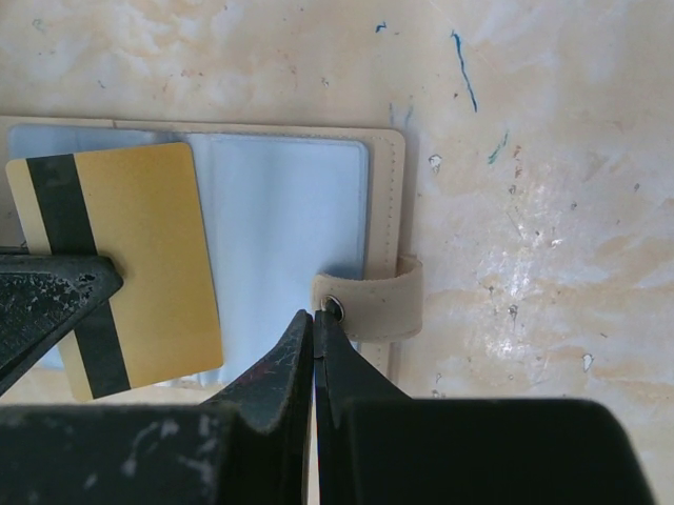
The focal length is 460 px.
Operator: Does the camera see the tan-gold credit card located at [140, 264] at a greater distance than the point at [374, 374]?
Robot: Yes.
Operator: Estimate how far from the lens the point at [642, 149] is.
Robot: ~136 mm.
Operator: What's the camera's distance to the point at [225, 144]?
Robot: ~155 mm.
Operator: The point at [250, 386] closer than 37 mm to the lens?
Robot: No.
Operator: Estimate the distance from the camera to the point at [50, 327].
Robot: ~140 mm.
